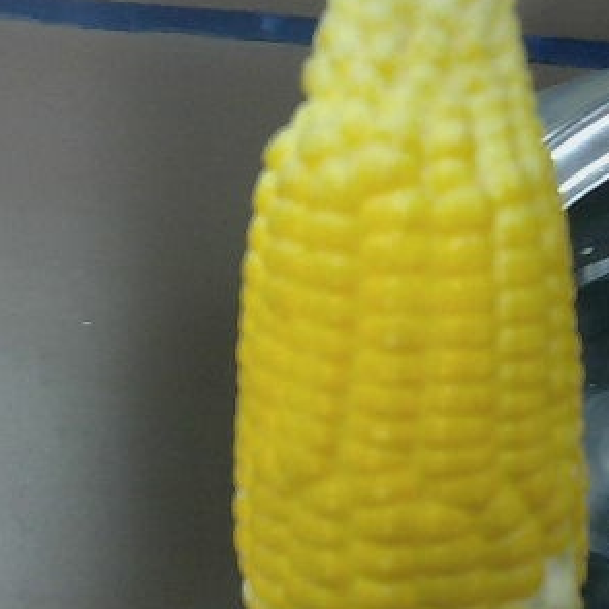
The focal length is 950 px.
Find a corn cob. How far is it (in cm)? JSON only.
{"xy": [411, 477], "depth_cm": 10.3}
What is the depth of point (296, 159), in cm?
10.5
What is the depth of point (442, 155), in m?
0.100
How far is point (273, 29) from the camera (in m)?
0.330
